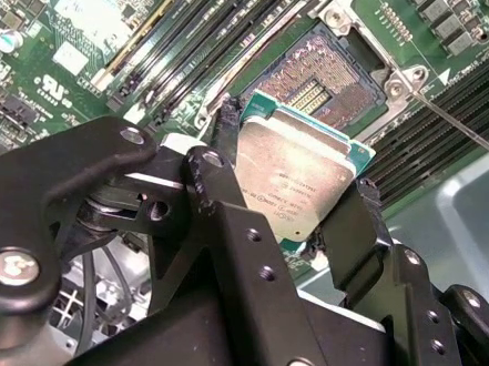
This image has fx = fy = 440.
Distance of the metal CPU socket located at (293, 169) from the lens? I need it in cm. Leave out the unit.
14.5
